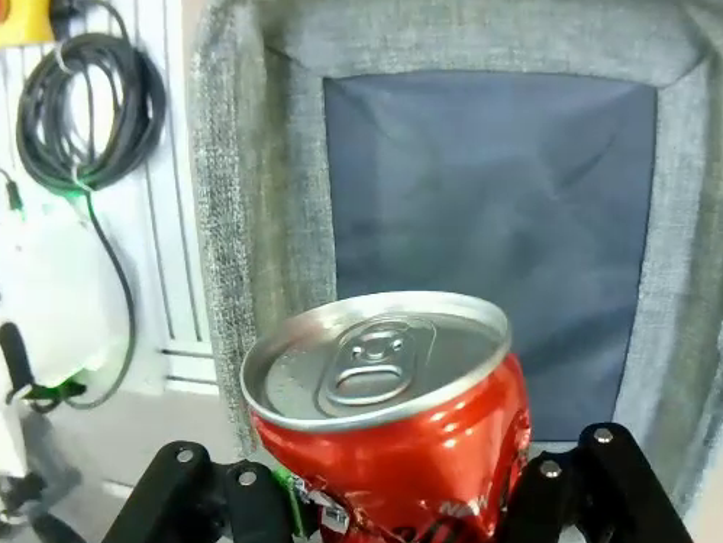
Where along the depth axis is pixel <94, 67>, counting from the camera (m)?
0.398 m.
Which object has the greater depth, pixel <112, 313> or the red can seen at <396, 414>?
It would be pixel <112, 313>.
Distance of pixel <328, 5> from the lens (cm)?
21.3 cm or so.
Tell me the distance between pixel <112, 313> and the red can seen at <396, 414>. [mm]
Approximately 422 mm.
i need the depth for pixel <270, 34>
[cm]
Somewhere near 22.0 cm.
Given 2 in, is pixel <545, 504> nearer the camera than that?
no
